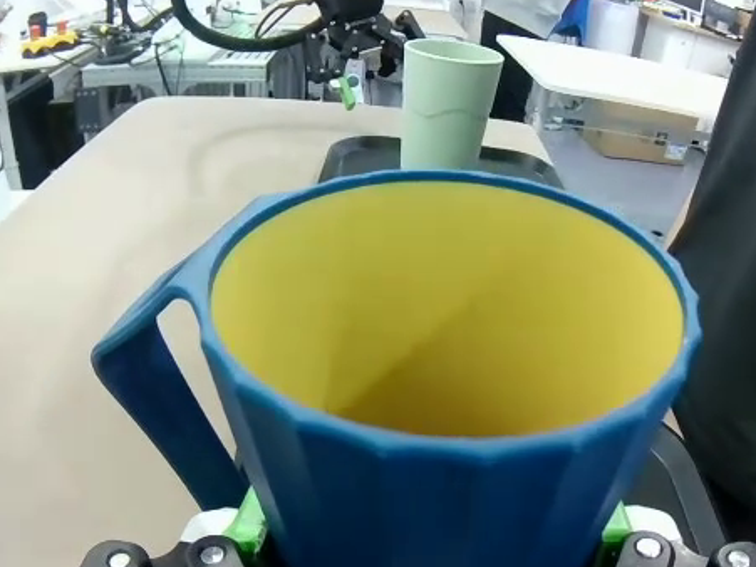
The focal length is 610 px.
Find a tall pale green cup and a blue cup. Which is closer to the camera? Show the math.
Tall pale green cup: pixel (453, 74), depth ≈ 48.4 cm
Blue cup: pixel (448, 351), depth ≈ 13.6 cm
Depths: 13.6 < 48.4
Answer: blue cup
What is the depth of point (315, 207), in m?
0.111
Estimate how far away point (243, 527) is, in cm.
10.1
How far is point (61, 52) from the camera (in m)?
1.561
